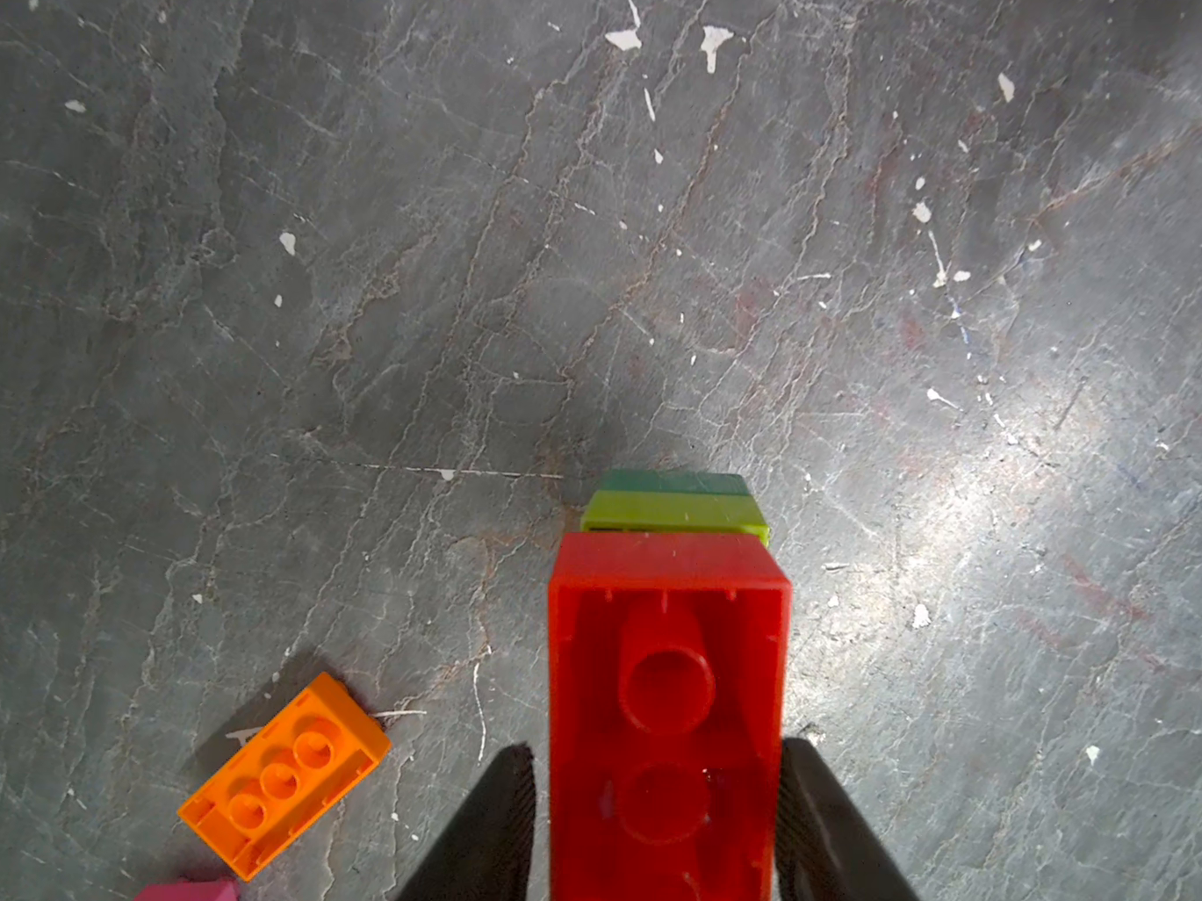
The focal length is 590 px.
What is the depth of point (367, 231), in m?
0.17
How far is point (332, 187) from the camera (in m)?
0.17
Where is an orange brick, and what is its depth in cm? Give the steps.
Position in the image: (323, 746)
Edges: (210, 847), (360, 709)
Size in the image = sqrt((360 - 210)^2 + (847 - 709)^2) = 204 px
Physical size: about 6.7 cm
Distance from the camera = focal length * physical size / size in the image = 590 * 6.7 / 204 = 19.4 cm
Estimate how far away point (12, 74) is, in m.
0.17
